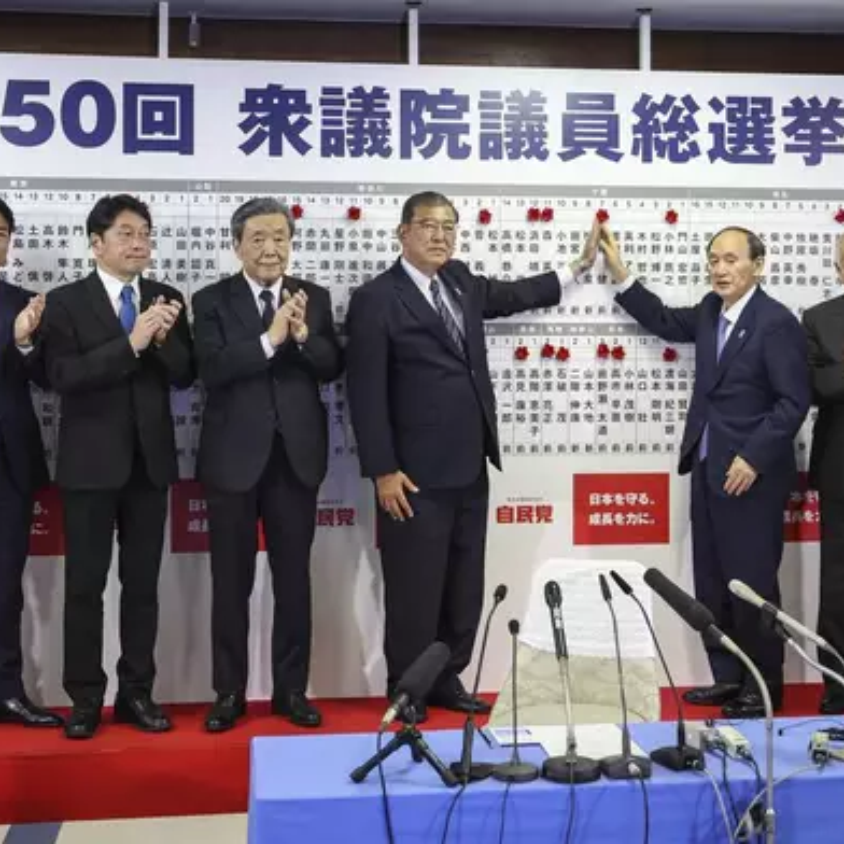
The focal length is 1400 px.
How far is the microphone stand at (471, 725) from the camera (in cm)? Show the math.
Edges: (507, 586), (462, 784)
Real size across the view ≈ 36.8 cm
Apparent size = √((507 − 462)² + (784 − 586)²) = 203 px
Depth = focal length × real size ÷ apparent size = 1400 × 36.8 ÷ 203 = 253.8 cm
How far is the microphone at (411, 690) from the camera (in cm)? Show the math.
Edges: (429, 645), (387, 727)
Real size across the view ≈ 15.4 cm
Apparent size = √((429 − 387)² + (727 − 645)²) = 92 px
Depth = focal length × real size ÷ apparent size = 1400 × 15.4 ÷ 92 = 234.3 cm
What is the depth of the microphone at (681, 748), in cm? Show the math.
Edges: (609, 572), (687, 771)
Real size across the view ≈ 39.8 cm
Apparent size = √((687 − 609)² + (771 − 572)²) = 214 px
Depth = focal length × real size ÷ apparent size = 1400 × 39.8 ÷ 214 = 260.4 cm
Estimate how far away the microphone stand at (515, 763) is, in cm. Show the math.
Edges: (510, 619), (532, 781)
Real size across the view ≈ 29.4 cm
Apparent size = √((532 − 510)² + (781 − 619)²) = 163 px
Depth = focal length × real size ÷ apparent size = 1400 × 29.4 ÷ 163 = 252.5 cm
